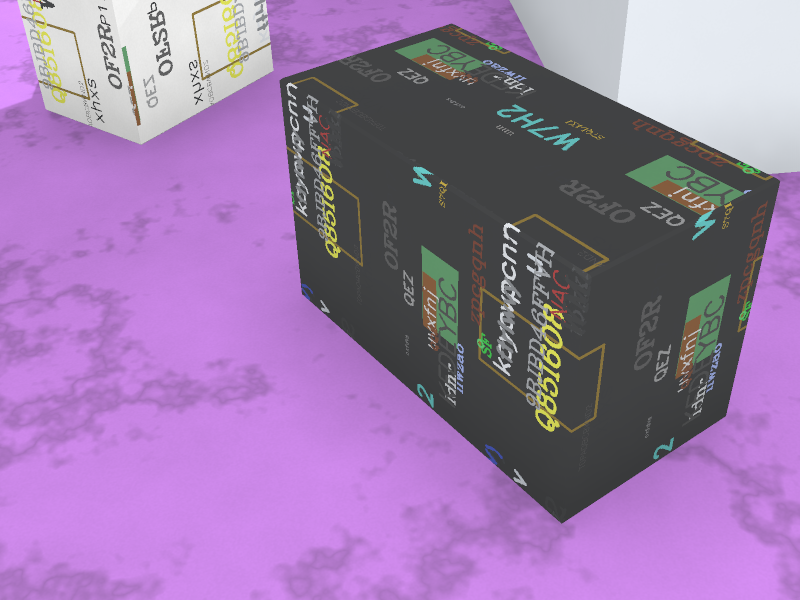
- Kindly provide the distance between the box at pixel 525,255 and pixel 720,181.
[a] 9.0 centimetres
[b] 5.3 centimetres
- [b]
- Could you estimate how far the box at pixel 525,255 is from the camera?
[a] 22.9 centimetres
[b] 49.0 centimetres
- [a]
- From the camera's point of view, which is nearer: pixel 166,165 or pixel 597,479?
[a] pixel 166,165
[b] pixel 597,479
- [b]
